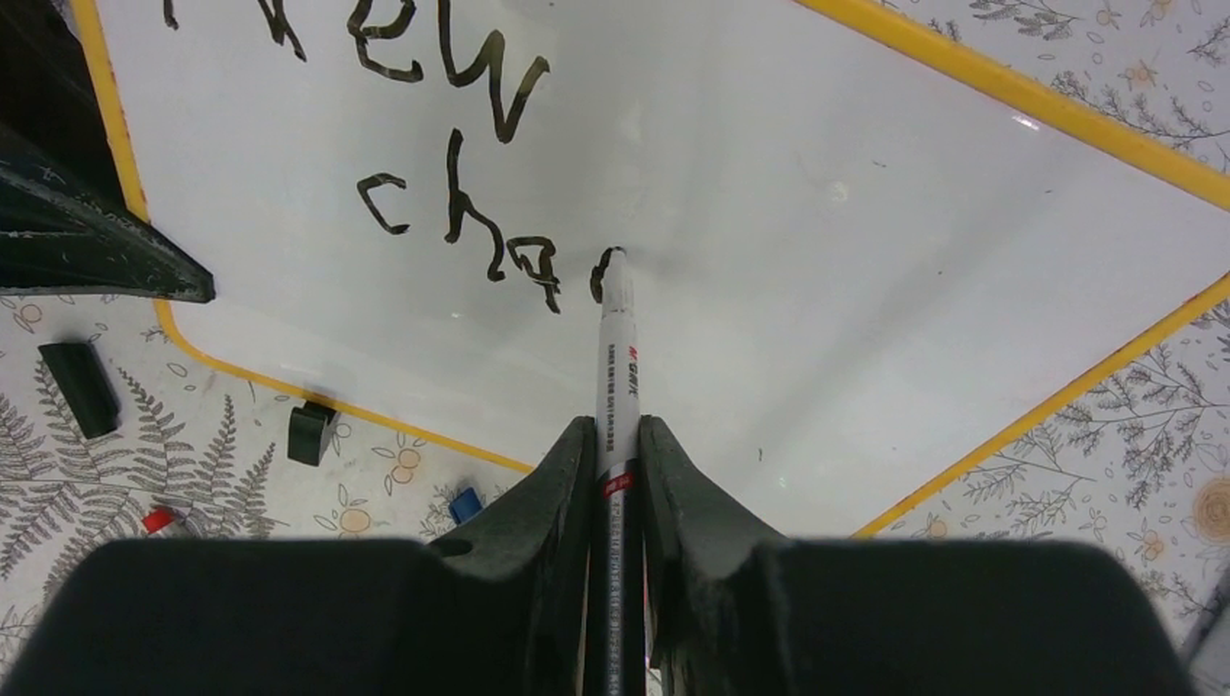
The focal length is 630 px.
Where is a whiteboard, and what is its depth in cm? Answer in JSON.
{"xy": [902, 254], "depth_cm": 17.0}
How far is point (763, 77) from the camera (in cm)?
14.3
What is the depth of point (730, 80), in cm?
14.4
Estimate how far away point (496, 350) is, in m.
0.223
